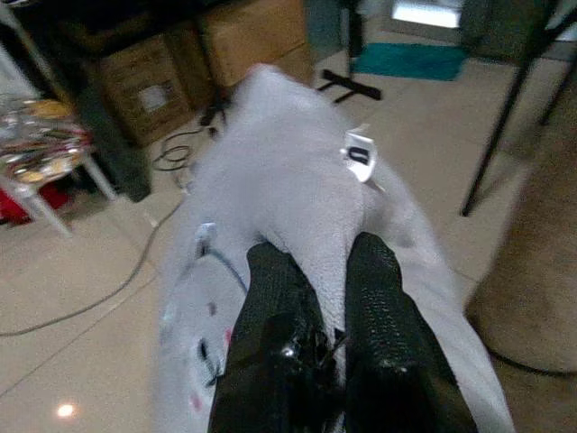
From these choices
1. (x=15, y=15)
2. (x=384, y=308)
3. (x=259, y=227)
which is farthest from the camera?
(x=15, y=15)

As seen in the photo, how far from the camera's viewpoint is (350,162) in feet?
0.336

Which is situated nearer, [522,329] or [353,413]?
[353,413]

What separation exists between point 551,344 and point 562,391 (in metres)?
0.103

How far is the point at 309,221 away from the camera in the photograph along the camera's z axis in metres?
0.080

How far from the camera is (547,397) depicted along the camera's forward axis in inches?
16.43

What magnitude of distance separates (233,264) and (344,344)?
0.070 meters

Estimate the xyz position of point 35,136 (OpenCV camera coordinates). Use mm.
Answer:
(-727, -224, 1052)

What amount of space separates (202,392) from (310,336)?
0.293 feet

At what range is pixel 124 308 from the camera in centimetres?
104.9

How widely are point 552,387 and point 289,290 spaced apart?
491 mm

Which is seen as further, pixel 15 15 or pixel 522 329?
pixel 15 15

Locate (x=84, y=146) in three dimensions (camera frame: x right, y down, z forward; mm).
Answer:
(-640, -213, 1147)

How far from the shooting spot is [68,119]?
3.679 feet

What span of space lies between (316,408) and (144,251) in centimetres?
121.1

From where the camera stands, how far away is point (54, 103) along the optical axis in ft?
3.938

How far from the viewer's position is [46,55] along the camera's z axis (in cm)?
96.8

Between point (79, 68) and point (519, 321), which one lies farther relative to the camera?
point (79, 68)

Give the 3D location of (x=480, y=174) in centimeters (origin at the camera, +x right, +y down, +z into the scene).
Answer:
(49.1, -10.3, 94.2)

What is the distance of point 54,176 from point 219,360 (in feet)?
3.986

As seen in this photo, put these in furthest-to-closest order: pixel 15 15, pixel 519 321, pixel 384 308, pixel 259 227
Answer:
1. pixel 15 15
2. pixel 519 321
3. pixel 259 227
4. pixel 384 308

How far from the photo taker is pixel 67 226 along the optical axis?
1309mm

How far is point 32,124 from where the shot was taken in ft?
3.390
